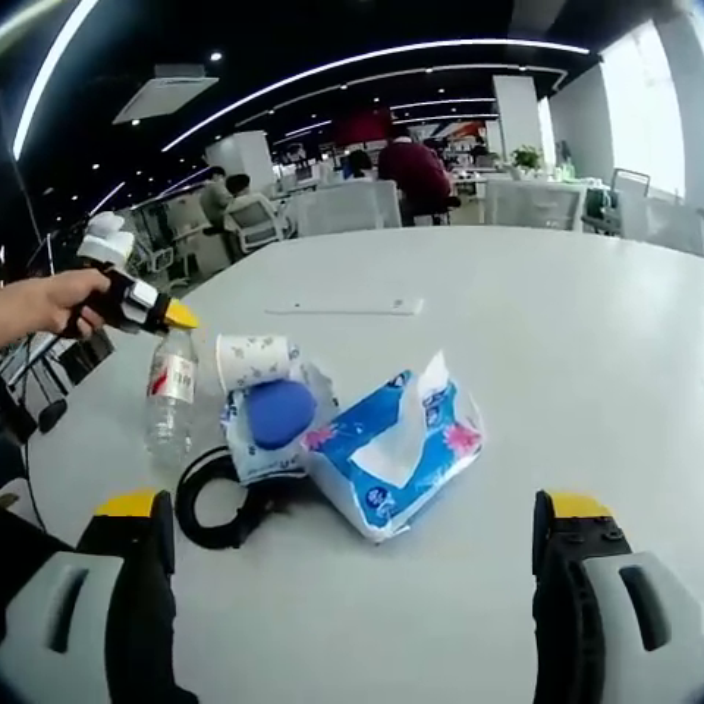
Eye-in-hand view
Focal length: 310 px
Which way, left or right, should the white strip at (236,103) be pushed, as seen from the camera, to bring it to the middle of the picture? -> Right.
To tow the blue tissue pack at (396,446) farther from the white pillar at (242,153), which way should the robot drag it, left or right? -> Right.
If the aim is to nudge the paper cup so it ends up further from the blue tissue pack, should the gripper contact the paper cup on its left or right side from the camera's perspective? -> Right.
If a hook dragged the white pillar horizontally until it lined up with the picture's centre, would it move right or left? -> Right.
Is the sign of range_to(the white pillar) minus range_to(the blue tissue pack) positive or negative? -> Positive.
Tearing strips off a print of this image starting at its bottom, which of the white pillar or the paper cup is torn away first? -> The paper cup.
